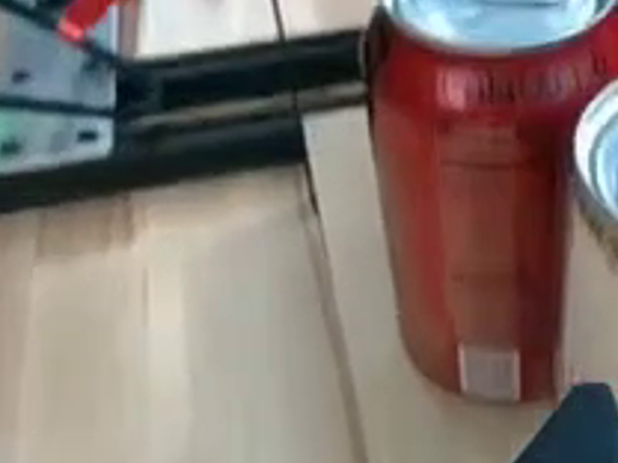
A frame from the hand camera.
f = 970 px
Camera-to-surface at (491, 292) range (cm)? Format: JSON
Answer: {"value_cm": 23.7}
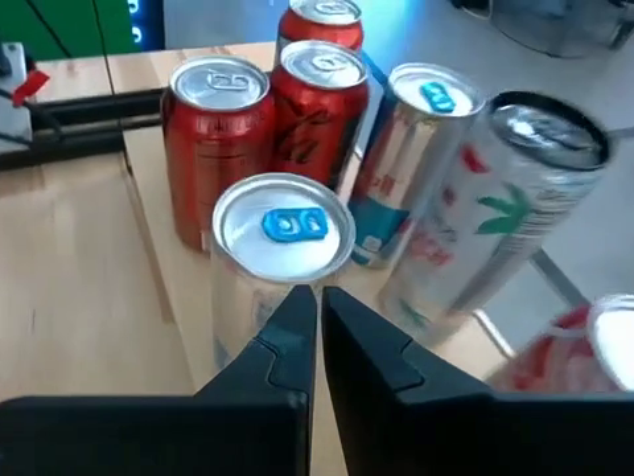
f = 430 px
Camera-to-surface at (313, 225) range (cm)? Format: JSON
Answer: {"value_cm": 16.3}
